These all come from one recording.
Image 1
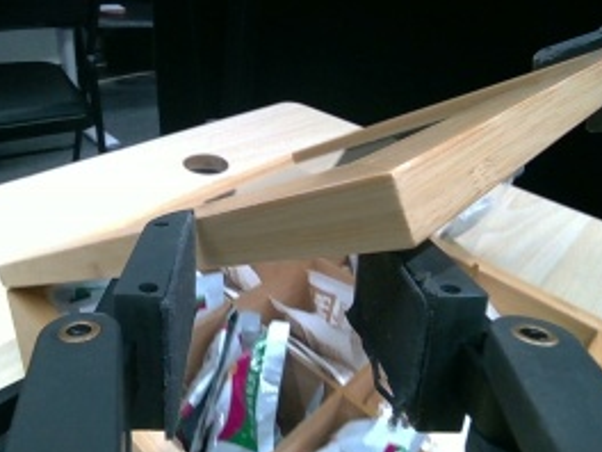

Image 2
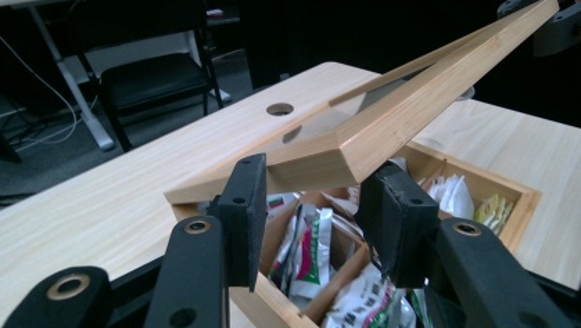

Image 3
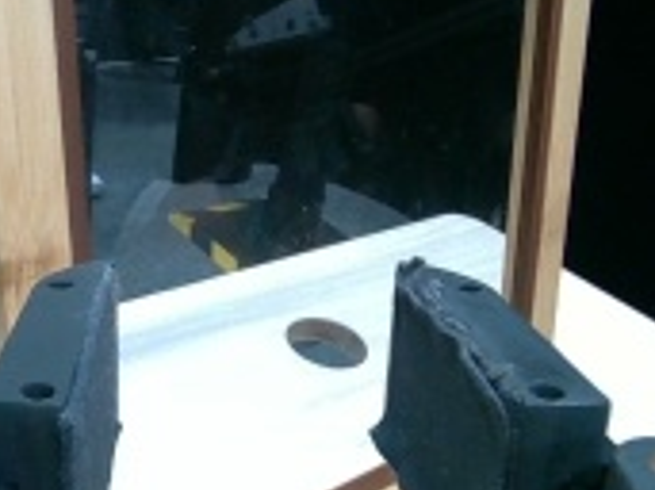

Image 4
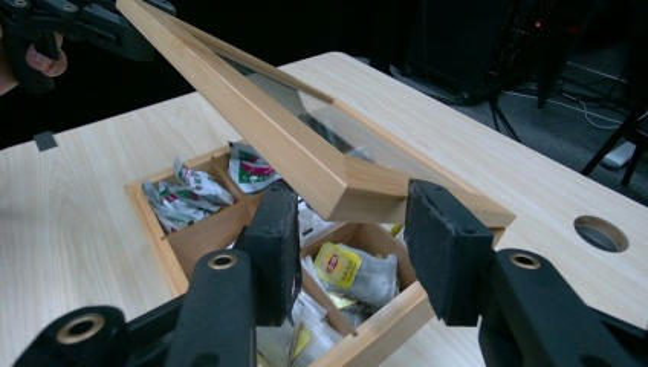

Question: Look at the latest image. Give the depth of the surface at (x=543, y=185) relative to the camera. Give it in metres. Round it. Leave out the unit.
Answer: 0.41

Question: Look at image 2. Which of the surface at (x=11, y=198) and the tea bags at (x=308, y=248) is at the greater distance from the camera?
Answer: surface at (x=11, y=198)

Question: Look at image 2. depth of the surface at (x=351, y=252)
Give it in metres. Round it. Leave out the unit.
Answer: 0.23

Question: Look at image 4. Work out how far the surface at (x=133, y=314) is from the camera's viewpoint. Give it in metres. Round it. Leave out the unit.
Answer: 0.28

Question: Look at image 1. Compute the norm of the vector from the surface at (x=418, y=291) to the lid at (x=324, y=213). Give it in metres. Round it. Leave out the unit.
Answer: 0.02

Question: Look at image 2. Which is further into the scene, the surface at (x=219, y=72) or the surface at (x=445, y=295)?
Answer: surface at (x=219, y=72)

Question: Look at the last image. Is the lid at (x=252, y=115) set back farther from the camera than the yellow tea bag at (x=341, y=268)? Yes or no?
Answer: No.

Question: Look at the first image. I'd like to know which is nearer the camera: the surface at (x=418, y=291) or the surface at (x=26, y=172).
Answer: surface at (x=418, y=291)

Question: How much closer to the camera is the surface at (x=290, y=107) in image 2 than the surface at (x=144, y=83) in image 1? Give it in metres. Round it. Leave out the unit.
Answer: 1.98

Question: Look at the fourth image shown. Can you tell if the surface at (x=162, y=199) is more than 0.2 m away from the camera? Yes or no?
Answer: Yes.

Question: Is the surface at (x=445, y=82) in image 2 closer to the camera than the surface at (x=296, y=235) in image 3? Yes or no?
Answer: Yes.

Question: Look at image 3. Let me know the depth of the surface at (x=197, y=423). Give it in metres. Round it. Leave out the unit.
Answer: 0.22

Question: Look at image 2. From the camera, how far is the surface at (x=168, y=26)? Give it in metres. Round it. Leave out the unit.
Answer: 1.08

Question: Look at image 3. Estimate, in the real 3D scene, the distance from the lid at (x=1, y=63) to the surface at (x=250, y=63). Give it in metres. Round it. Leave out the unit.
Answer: 0.07

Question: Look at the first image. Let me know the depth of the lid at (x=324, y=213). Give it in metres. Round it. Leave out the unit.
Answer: 0.09

